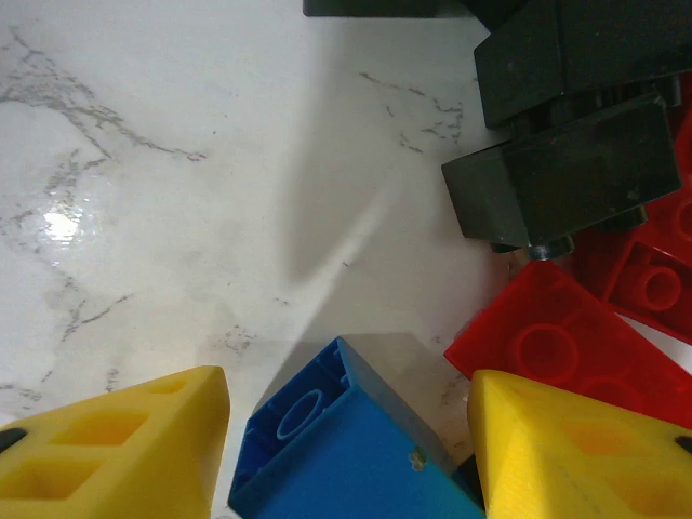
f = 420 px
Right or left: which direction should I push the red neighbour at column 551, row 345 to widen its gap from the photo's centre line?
right
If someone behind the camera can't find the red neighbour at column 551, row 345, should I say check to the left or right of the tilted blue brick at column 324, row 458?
right
